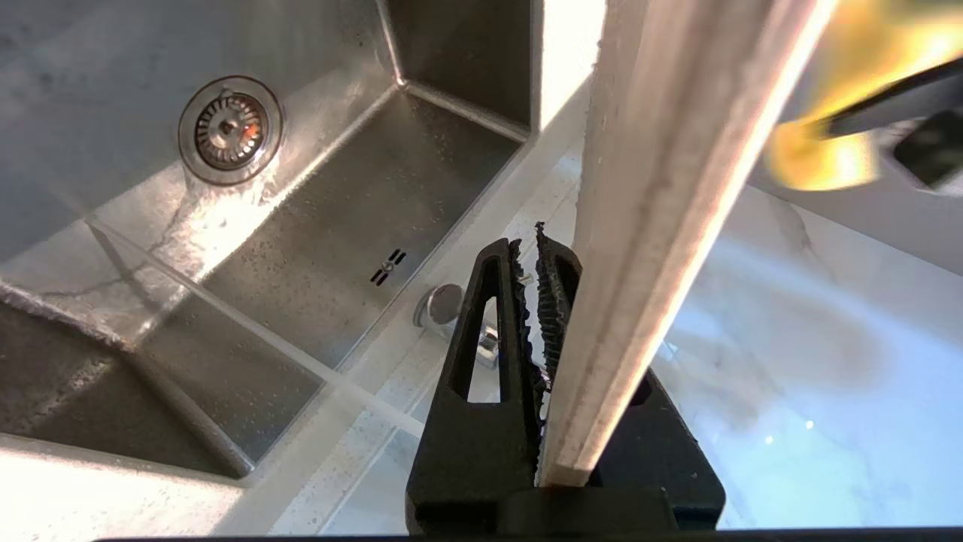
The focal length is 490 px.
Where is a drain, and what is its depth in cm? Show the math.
Location: (229, 130)
Edge pixels: (230, 77), (230, 184)
Size in pixels = 184 − 77 = 107 px
Actual size ≈ 11.2 cm
Depth = focal length × actual size / size in pixels = 490 × 11.2 / 107 = 51.3 cm
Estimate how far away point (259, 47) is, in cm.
48.1
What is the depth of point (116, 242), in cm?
45.5
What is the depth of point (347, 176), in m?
0.61
